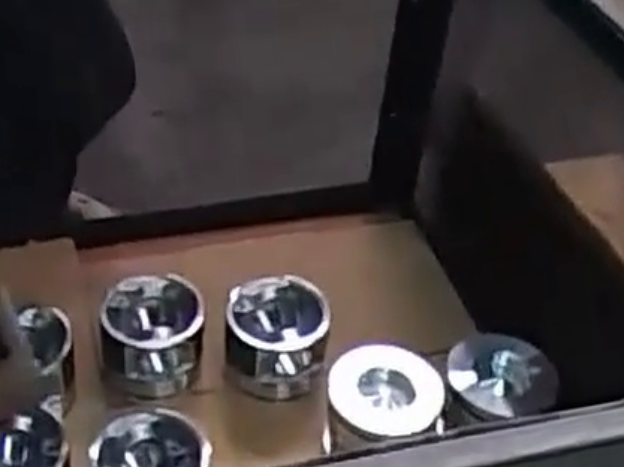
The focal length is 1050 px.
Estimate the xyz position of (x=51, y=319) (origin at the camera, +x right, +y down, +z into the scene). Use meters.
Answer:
(-0.286, 0.095, 1.137)

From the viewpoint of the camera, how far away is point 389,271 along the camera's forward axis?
4.534 feet

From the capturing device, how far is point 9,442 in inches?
40.70

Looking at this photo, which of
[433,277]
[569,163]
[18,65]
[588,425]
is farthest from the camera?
[569,163]

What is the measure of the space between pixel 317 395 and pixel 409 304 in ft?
0.85

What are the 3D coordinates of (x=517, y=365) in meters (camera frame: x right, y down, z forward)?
(0.214, 0.138, 1.130)

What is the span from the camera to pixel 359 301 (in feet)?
4.62

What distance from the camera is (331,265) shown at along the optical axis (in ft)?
4.63

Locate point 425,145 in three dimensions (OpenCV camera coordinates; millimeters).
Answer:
(154, -120, 1443)

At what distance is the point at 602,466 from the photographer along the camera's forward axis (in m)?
0.60

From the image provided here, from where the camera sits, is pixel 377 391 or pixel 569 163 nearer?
pixel 377 391

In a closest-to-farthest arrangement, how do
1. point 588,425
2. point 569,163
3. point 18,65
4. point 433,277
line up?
point 588,425, point 18,65, point 433,277, point 569,163

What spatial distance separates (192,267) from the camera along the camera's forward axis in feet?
4.62

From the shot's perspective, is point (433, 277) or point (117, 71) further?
point (433, 277)

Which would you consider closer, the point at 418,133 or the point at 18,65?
the point at 18,65

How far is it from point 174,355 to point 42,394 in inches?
5.98

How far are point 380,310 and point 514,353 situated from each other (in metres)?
0.30

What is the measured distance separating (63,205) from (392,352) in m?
0.64

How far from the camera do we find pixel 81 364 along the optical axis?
114.3 cm

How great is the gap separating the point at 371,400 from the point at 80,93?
499mm

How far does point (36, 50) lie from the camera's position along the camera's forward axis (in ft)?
3.88

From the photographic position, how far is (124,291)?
1160mm

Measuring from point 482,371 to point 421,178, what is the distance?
12.96 inches
